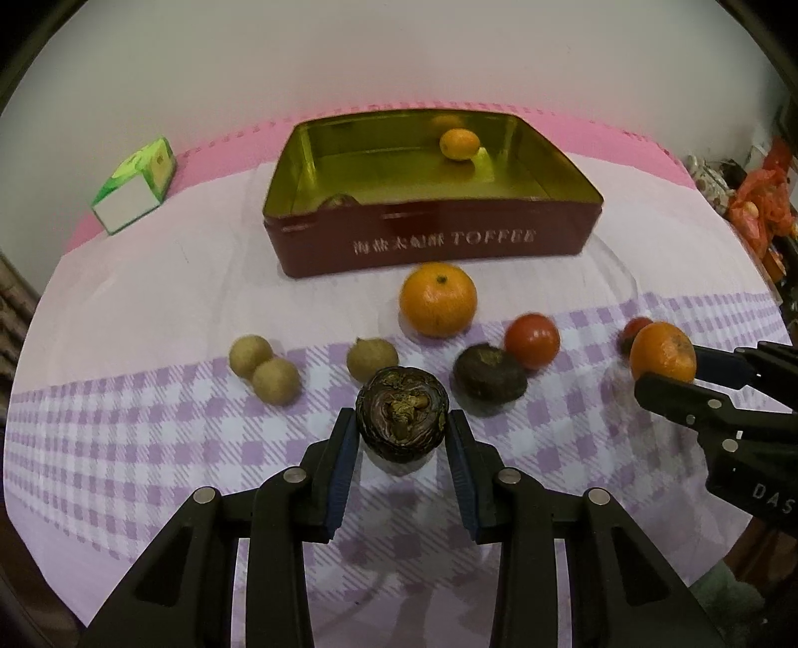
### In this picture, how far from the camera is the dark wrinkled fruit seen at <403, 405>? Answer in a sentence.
The dark wrinkled fruit seen at <403, 405> lies at roughly 111 mm from the camera.

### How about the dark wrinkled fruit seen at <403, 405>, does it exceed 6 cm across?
no

